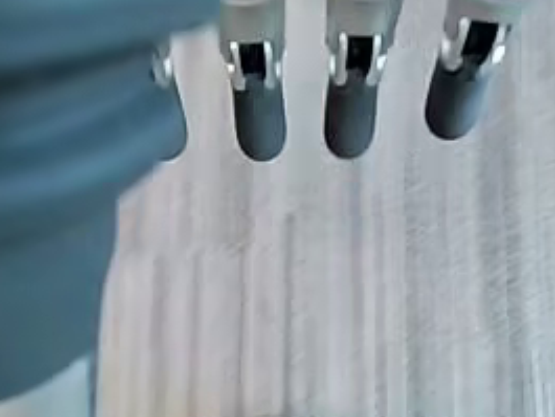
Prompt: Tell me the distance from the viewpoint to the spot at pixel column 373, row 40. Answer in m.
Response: 0.157 m.

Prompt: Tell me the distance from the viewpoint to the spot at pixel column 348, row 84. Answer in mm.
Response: 171 mm.

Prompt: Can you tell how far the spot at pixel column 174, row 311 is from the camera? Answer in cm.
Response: 66.8 cm.

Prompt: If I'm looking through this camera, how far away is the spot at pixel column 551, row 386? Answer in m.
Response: 0.585 m.

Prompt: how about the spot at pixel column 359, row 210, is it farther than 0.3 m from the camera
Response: Yes.

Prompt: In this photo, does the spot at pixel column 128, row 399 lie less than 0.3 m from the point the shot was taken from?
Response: No.

